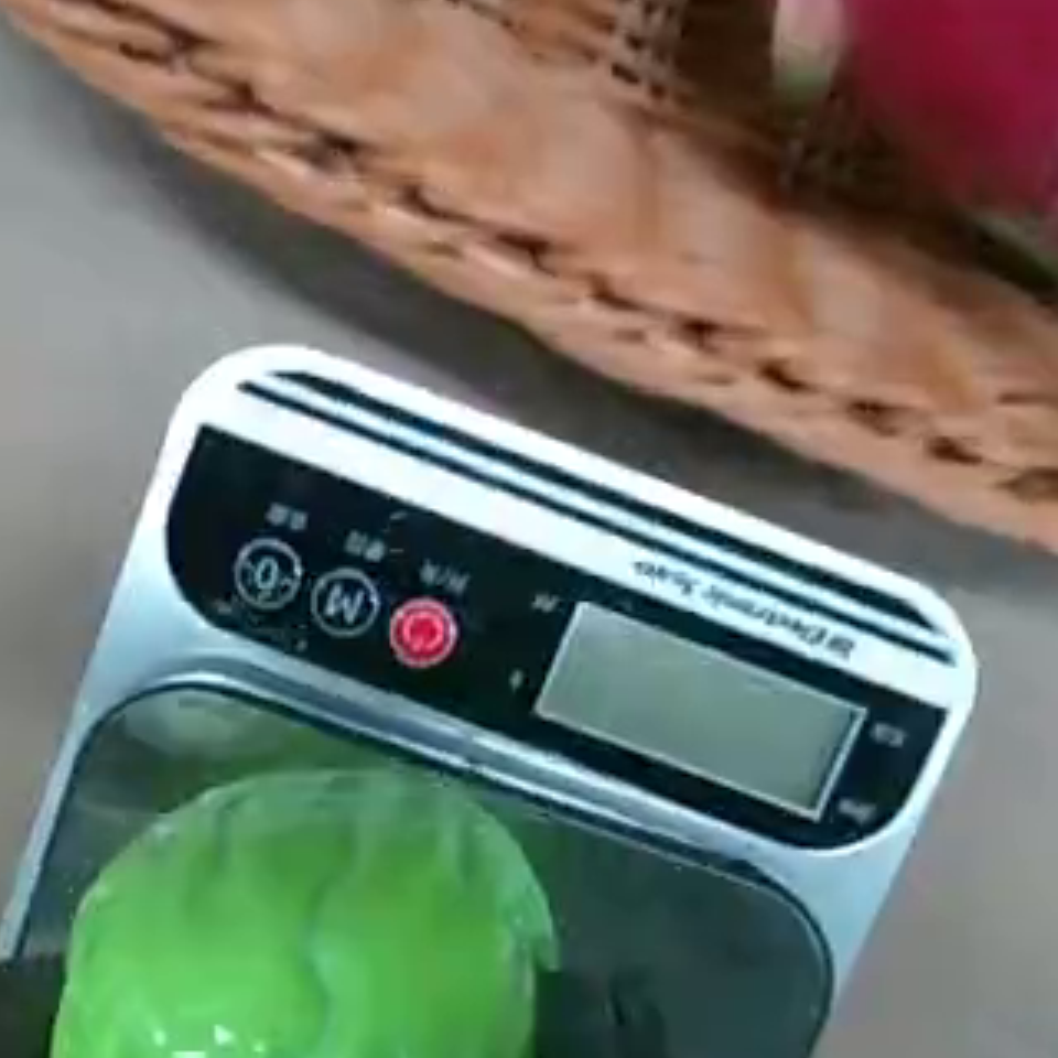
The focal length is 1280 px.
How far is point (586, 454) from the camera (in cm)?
22.0
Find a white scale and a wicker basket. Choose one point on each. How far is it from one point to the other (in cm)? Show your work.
White scale: pixel (709, 709), depth ≈ 22.3 cm
Wicker basket: pixel (444, 24), depth ≈ 20.7 cm
Difference in the image plane ≈ 12.1 cm
Depth difference = 22.3 − 20.7 = 1.6 cm
Distance = √(difference in the image plane² + depth difference²) = √(12.1² + 1.6²) = 12.2 cm
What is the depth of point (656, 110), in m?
0.213
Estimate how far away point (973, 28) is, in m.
0.140
